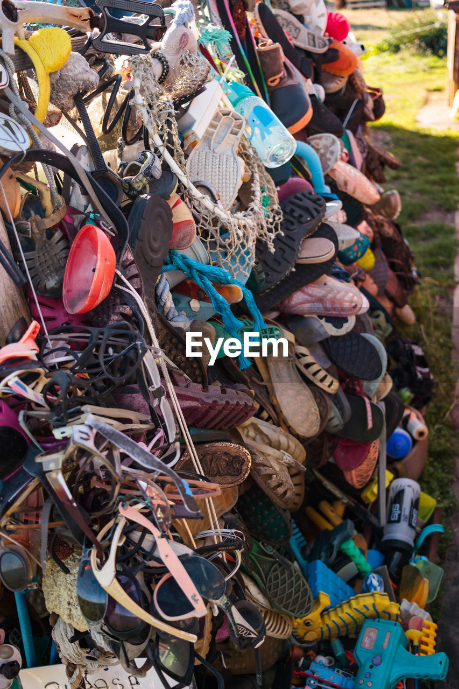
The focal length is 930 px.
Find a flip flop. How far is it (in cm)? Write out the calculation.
Pixel: (149, 238)
Edges: (149, 195), (149, 298)
Size in pixels = 298 - 195 = 103 px
Actual size: about 20.6 cm
Depth = focal length * actual size / size in pixels = 930 * 20.6 / 103 = 186.0 cm
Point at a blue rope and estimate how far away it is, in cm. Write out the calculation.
Pixel: (215, 297)
Edges: (172, 250), (258, 332)
Size in pixels = sqrt((258 - 172)^2 + (332 - 250)^2) = 119 px
Actual size: about 25.8 cm
Depth = focal length * actual size / size in pixels = 930 * 25.8 / 119 = 201.6 cm
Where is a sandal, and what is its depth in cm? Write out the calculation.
Pixel: (289, 392)
Edges: (282, 330), (309, 436)
Size in pixels = sqrt((309 - 282)^2 + (436 - 330)^2) = 109 px
Actual size: about 26.7 cm
Depth = focal length * actual size / size in pixels = 930 * 26.7 / 109 = 227.8 cm
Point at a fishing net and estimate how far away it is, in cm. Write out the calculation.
Pixel: (203, 207)
Edges: (127, 61), (253, 263)
Size in pixels = sqrt((253 - 127)^2 + (263 - 61)^2) = 238 px
Actual size: about 54.3 cm
Depth = focal length * actual size / size in pixels = 930 * 54.3 / 238 = 212.2 cm
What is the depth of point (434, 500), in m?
2.633
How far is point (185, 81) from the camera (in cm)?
212.6
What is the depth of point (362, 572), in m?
2.364
